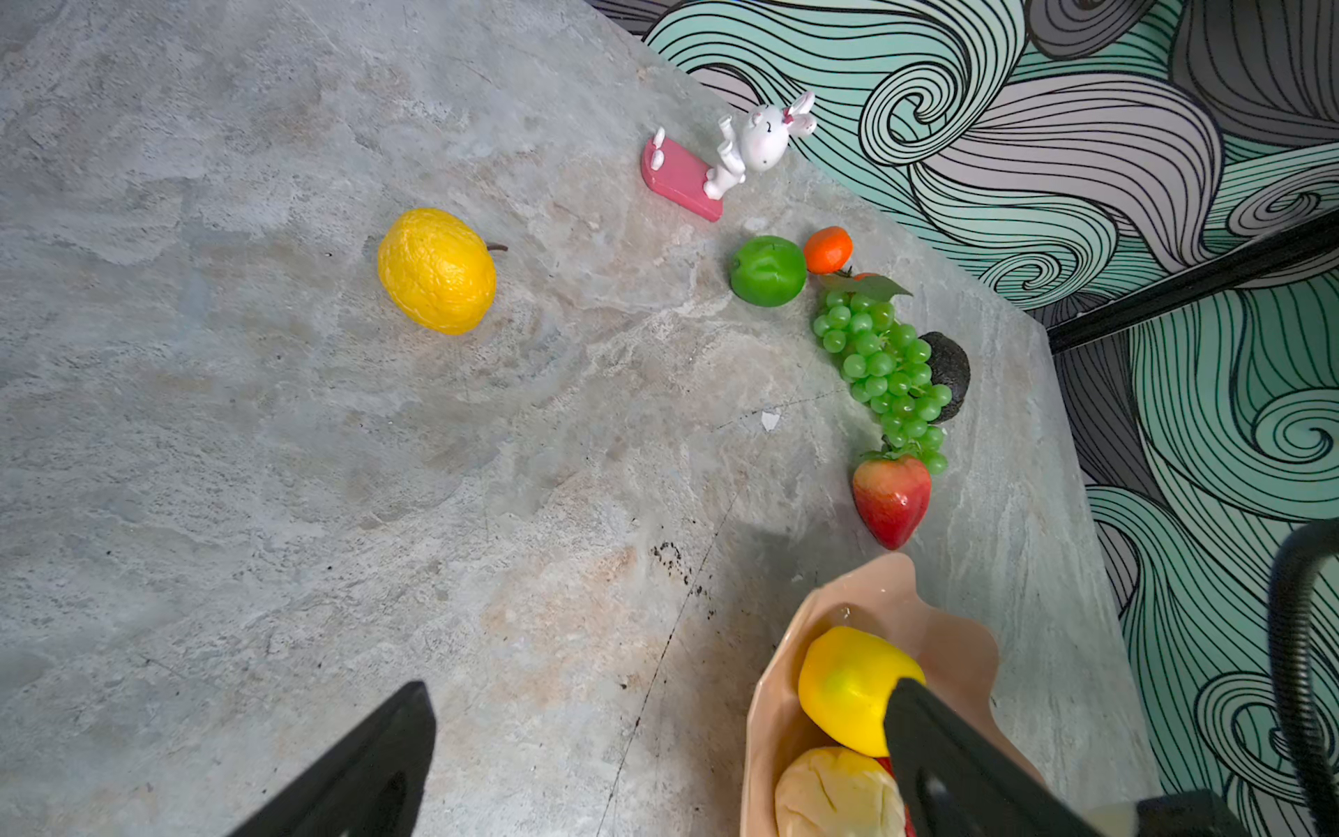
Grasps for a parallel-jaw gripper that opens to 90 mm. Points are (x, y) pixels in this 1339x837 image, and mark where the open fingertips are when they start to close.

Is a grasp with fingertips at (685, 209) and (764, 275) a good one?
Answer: No

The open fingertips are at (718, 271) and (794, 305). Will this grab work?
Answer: Yes

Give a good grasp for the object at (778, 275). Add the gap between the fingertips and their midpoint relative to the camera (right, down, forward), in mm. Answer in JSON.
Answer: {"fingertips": [[743, 234], [774, 326]], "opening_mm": 80, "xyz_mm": [81, -116, 386]}

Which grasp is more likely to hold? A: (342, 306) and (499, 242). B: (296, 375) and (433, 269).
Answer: A

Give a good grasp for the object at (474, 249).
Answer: [[349, 259], [510, 306]]

